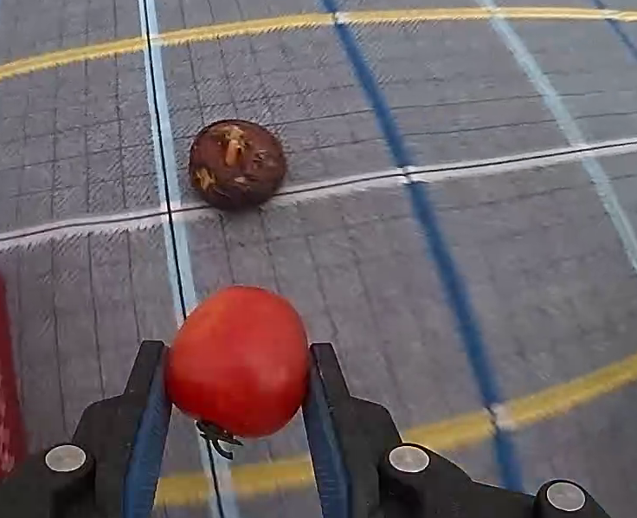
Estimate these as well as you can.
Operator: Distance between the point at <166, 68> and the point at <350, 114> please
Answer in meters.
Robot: Close to 0.096 meters.
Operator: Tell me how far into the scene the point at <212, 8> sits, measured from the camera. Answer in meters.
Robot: 0.273 meters, roughly.
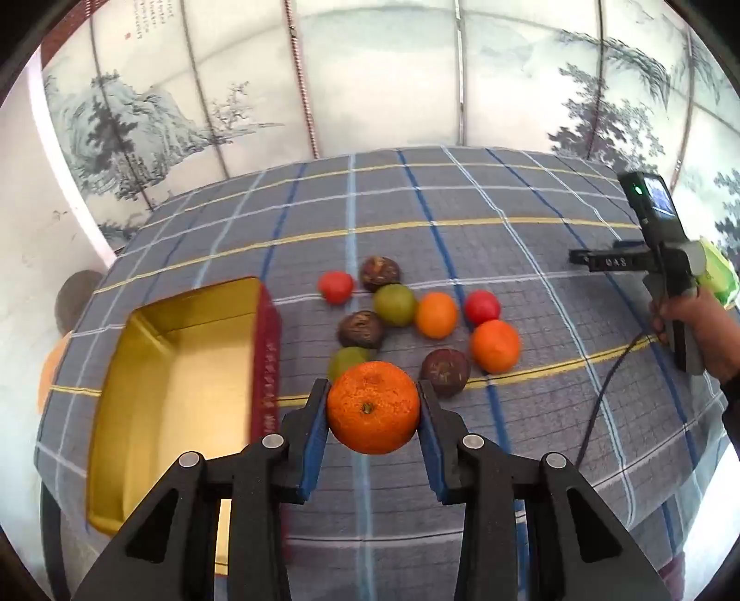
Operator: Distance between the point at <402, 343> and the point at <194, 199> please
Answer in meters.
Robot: Close to 0.608 meters.
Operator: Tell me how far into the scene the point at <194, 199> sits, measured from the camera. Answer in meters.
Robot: 0.537 meters, roughly.
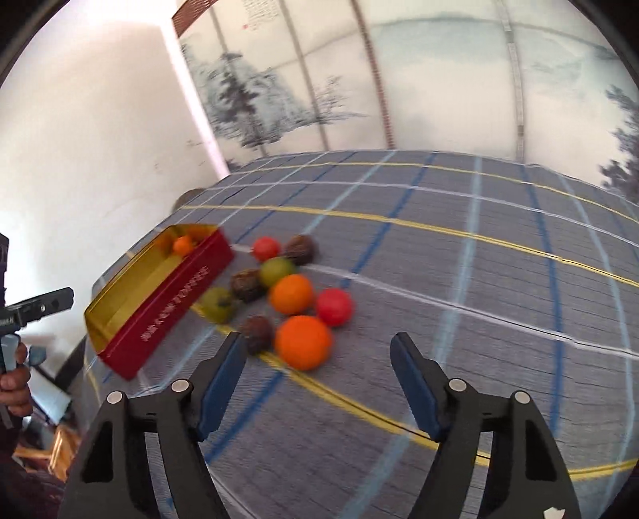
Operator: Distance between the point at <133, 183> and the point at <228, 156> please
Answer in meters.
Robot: Close to 0.767 meters.
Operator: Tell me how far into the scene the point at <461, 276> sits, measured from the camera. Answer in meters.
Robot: 0.203 meters, roughly.
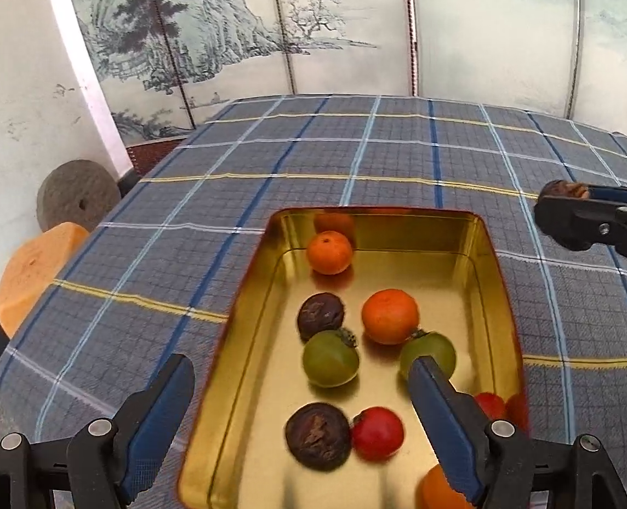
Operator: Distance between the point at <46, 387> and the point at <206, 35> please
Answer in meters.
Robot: Close to 1.292 meters.
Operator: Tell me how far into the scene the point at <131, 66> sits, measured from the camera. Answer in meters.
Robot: 1.183 meters, roughly.
